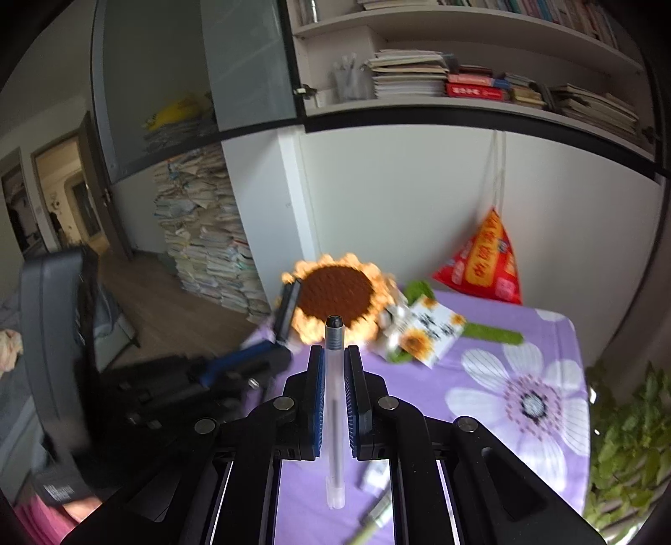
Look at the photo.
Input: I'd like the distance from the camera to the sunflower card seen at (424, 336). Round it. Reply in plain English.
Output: Close to 36 centimeters.
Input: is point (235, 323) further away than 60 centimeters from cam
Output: Yep.
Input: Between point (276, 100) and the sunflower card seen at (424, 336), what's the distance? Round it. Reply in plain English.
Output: Roughly 65 centimeters in a straight line.
